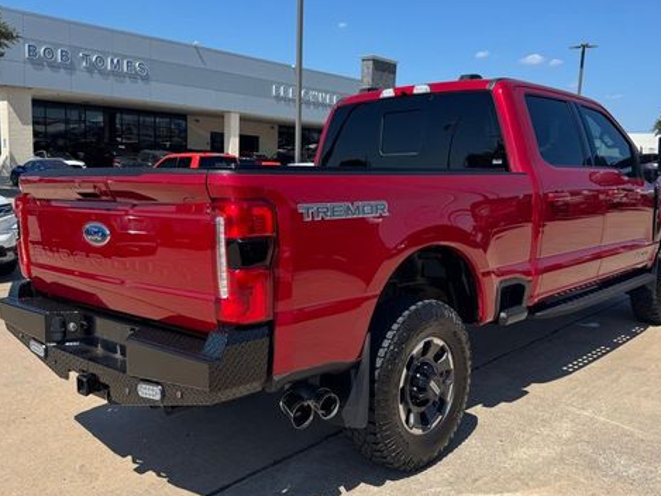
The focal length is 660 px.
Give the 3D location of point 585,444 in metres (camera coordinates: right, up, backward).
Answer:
(1.51, -1.17, -3.82)

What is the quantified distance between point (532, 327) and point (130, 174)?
4.72m

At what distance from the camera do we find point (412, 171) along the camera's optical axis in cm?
335

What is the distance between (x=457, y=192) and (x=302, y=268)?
121cm

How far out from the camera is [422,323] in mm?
3299

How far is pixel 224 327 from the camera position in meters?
2.64

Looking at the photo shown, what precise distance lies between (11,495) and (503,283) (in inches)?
114

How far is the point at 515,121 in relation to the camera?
169 inches

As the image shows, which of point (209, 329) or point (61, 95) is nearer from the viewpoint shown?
point (209, 329)

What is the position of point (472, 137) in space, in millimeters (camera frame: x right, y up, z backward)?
(969, 752, -4456)

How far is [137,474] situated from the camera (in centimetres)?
351

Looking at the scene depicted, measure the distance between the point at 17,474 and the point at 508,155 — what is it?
3409 millimetres

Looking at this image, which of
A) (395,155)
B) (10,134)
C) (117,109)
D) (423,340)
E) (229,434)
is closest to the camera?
(423,340)

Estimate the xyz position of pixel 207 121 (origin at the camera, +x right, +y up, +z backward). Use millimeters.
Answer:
(-8275, 8524, -44965)

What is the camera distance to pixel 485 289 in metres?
3.82

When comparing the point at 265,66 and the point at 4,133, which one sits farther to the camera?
the point at 265,66

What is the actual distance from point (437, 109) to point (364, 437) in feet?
8.02

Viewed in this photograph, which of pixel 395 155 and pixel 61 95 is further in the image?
pixel 61 95

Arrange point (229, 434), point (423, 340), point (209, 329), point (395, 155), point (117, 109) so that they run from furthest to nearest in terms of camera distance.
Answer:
point (117, 109), point (395, 155), point (229, 434), point (423, 340), point (209, 329)

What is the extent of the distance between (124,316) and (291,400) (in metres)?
0.95

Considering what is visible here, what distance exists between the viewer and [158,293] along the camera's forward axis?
9.52 feet

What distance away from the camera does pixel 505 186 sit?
3913mm

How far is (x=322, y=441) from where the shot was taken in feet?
12.7
